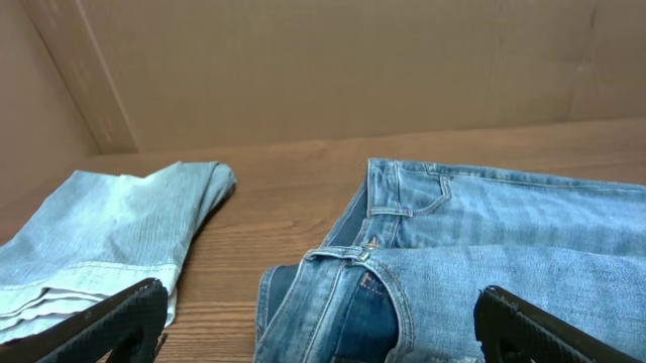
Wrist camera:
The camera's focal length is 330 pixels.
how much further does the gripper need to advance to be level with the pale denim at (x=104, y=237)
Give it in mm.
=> Approx. 213 millimeters
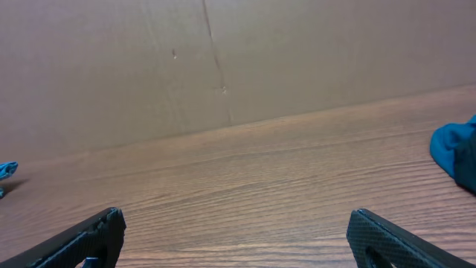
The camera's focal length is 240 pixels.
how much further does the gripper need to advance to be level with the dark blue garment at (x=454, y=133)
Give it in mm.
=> Approx. 267 millimeters
